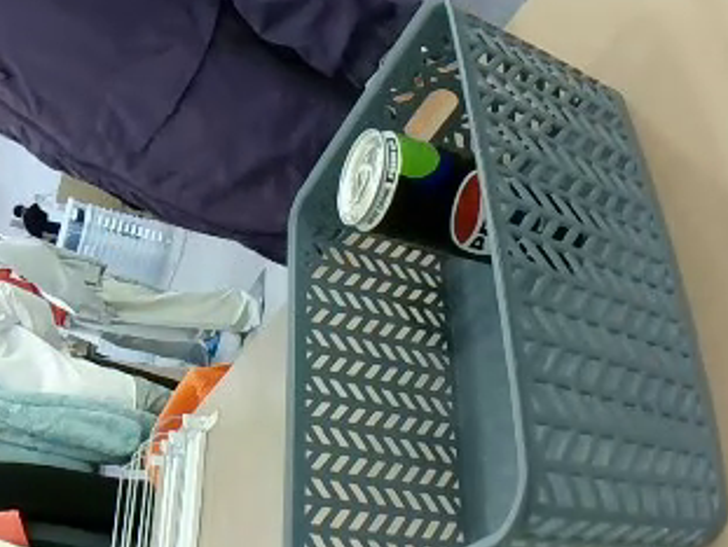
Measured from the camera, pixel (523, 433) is 0.310 m away.
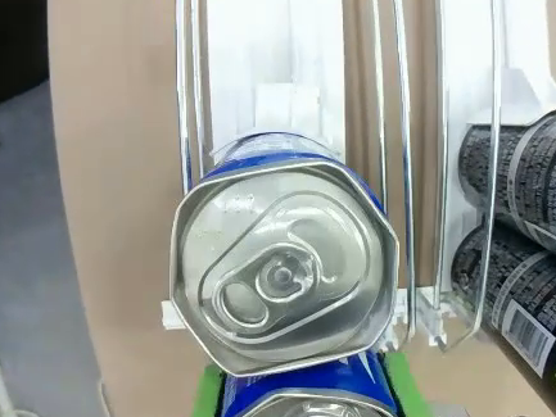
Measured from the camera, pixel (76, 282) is 1.207 m away.
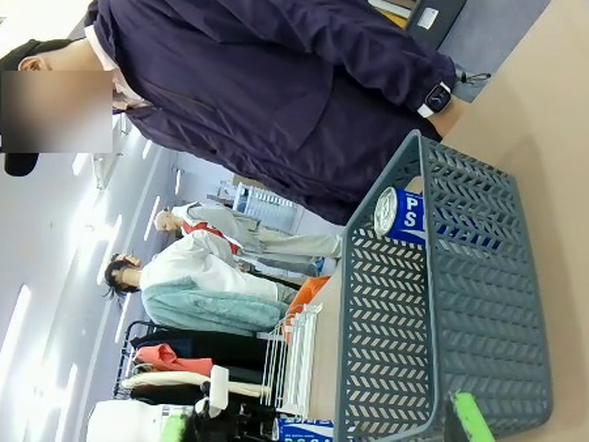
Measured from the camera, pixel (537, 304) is 0.395 m away.
